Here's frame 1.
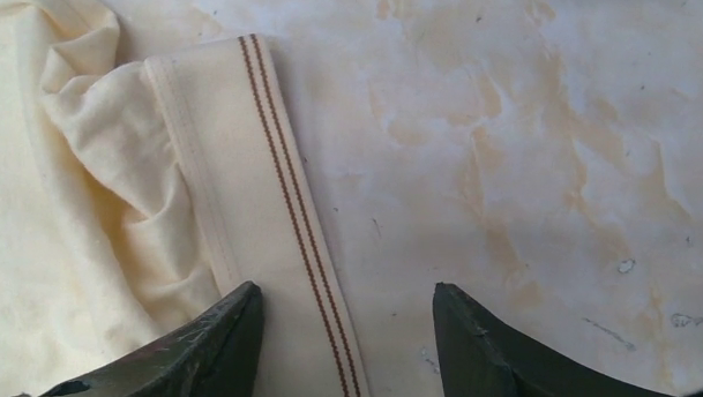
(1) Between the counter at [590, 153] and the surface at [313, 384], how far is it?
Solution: 11.4 centimeters
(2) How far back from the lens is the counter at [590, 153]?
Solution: 15.9 centimeters
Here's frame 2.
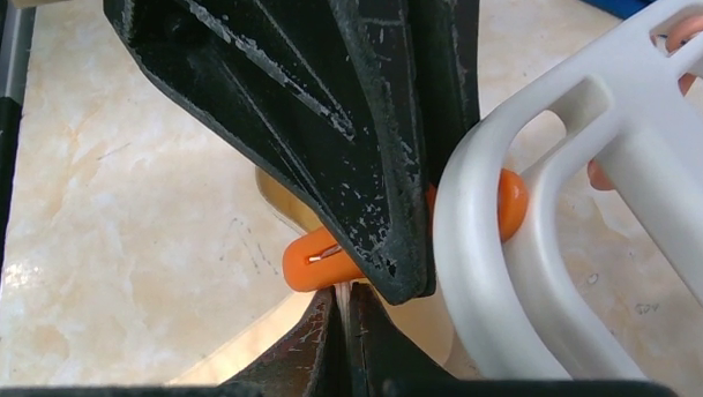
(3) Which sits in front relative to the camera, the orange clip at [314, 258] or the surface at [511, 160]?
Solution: the orange clip at [314, 258]
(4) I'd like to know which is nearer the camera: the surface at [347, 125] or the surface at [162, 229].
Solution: the surface at [347, 125]
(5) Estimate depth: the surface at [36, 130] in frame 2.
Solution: 30.0 centimeters
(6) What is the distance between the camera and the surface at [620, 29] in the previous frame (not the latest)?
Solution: 16.5 centimeters
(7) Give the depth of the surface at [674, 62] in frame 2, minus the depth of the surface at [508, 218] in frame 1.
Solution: -4.8 centimeters
